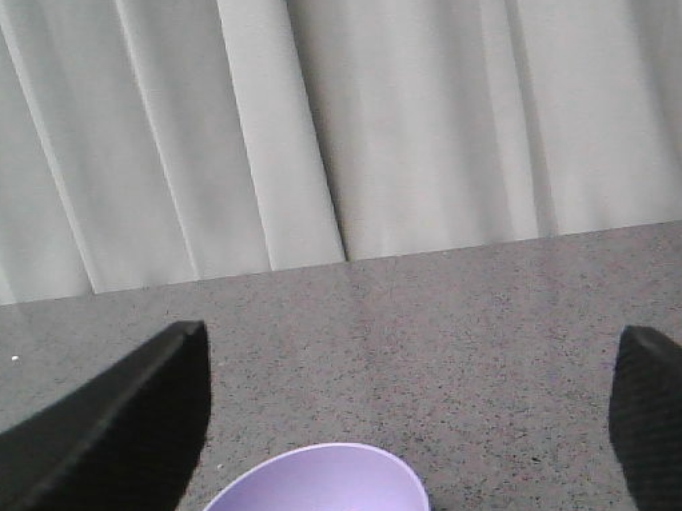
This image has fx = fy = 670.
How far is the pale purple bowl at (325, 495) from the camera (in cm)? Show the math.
Real span ≈ 12.1 cm
Edges: (218, 495), (426, 495)
Apparent span = 426 - 218 = 208 px
Depth = focal length × real span / apparent span = 670 × 12.1 / 208 = 39.0 cm
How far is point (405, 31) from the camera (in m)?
0.717
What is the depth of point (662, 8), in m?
0.710
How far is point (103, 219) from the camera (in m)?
0.808
